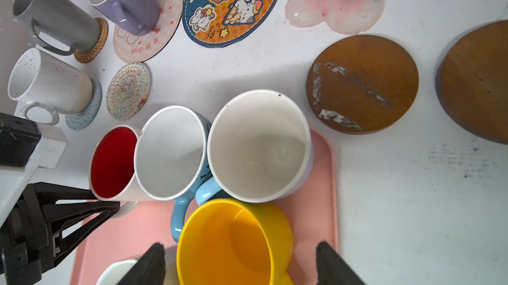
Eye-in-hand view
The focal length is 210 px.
**Question:** How far sideways must you move the gripper to be aligned with the brown disc at (x=362, y=79)?
**Answer:** It comes to 134 mm right.

**Question:** How far sideways must you move the gripper to be aligned with the yellow cup at (x=235, y=245)?
**Answer:** It comes to 5 mm left.

**Question:** How far past the fingertips, in the pointing direction, is the brown disc at (x=362, y=79)?
**Answer:** Close to 173 mm.

**Question:** What advance is still needed to bring the fingertips level with the yellow cup at (x=235, y=245)?
**Answer:** 102 mm ahead.

